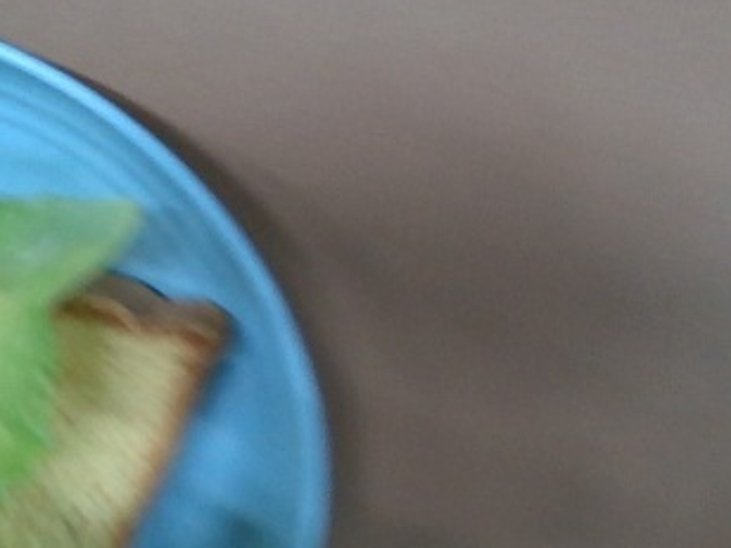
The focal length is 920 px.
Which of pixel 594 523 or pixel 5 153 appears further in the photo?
pixel 594 523

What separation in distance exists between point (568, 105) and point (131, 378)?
0.110 metres

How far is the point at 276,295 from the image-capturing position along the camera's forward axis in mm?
190

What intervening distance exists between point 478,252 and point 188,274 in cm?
6.4

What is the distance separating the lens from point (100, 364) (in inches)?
7.62

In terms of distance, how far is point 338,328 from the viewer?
0.213 meters

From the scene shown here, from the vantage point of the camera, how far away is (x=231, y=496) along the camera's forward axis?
0.216 metres

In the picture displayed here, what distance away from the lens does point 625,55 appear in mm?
194

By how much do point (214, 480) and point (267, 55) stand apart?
0.098 m

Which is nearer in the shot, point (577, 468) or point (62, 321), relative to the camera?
point (62, 321)

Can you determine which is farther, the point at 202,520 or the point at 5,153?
the point at 202,520

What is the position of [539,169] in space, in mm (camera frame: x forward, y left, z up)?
(202, -37, 23)

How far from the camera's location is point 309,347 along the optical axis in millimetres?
215

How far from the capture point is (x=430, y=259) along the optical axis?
208 millimetres

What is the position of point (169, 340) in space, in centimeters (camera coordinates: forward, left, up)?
(19.4, 4.2, -1.4)

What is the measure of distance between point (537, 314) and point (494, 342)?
0.012 metres

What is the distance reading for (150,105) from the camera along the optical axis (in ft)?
0.649

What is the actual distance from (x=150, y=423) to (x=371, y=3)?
0.101m

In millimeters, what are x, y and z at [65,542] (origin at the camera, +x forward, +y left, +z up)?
(206, 69, -62)

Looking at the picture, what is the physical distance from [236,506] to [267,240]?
64 mm

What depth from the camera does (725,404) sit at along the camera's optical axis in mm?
218
